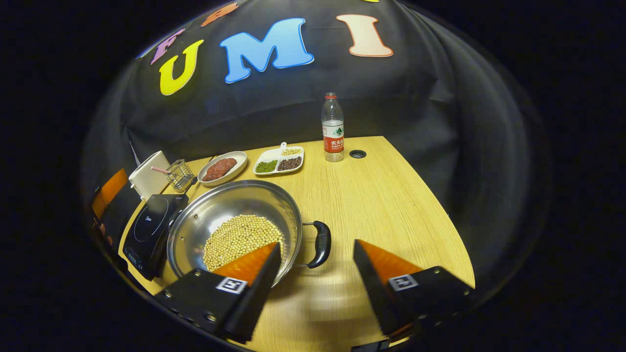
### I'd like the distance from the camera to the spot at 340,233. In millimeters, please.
The depth is 264 millimeters.

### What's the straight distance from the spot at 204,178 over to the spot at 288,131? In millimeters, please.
Estimated: 381 millimeters.

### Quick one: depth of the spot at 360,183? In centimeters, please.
37.4 centimeters.

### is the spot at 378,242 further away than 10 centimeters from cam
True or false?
True

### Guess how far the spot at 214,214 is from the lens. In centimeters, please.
Its depth is about 29.8 centimeters.

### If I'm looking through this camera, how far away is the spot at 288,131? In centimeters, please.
About 59.0 centimeters from the camera.

